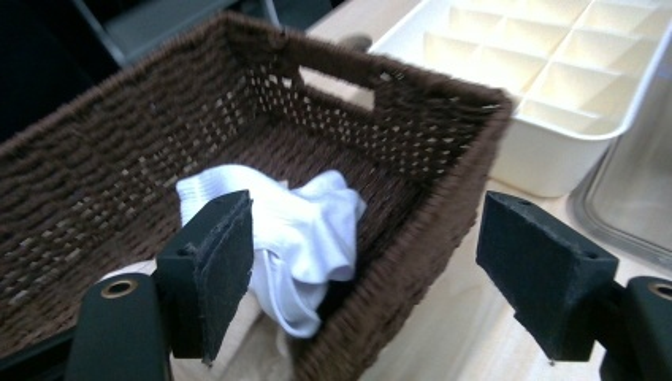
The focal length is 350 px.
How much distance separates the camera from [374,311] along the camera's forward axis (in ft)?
0.51

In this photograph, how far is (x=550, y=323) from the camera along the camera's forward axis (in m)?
0.07

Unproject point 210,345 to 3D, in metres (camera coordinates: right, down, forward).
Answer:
(-0.025, 0.031, 0.068)

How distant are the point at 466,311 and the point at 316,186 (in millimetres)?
140

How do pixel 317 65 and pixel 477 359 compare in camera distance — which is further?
pixel 317 65

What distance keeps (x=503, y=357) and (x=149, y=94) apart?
0.33 m

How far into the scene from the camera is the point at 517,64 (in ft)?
1.05

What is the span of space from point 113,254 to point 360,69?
0.27 m

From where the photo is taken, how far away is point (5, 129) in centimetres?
105.4

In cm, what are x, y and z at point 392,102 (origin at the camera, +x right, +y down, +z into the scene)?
(3.9, -6.1, 23.6)

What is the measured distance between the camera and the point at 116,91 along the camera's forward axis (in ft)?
0.89

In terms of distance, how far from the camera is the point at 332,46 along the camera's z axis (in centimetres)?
23.7

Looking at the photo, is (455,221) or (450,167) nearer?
(455,221)

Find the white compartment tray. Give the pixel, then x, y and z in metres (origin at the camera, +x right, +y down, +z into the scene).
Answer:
(572, 81), at (0.207, -0.095, 0.298)

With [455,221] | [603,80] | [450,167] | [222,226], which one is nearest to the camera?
[222,226]

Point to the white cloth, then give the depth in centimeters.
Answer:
(306, 230), 21.8 centimeters

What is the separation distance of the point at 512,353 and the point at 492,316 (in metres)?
0.02

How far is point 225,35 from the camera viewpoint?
1.018ft

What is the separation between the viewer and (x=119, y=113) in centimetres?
28.2
